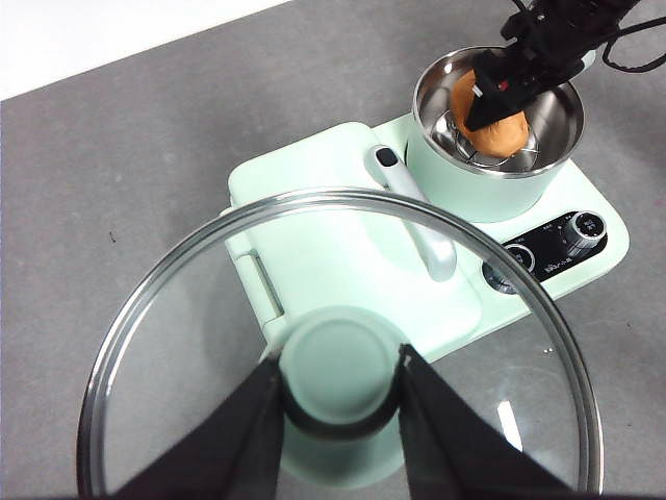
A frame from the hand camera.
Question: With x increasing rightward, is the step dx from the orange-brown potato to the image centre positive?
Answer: no

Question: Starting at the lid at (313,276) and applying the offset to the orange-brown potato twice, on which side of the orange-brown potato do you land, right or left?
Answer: right

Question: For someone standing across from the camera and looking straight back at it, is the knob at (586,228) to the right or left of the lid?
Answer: left

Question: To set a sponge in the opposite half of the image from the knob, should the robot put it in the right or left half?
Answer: left

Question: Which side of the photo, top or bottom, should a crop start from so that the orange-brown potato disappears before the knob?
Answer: top

